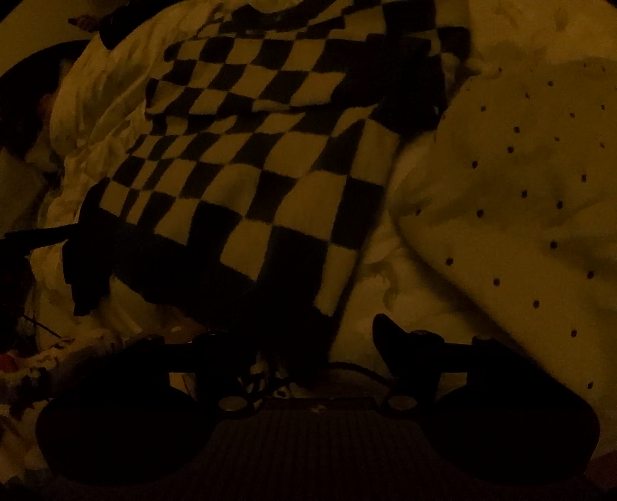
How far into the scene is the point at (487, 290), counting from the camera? 5.7 inches
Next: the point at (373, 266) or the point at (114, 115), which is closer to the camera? the point at (373, 266)
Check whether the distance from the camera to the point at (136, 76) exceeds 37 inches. no
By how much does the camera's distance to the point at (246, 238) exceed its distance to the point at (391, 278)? 1.5 inches
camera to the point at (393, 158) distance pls 8.1 inches
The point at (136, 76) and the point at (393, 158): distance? 20.5 inches
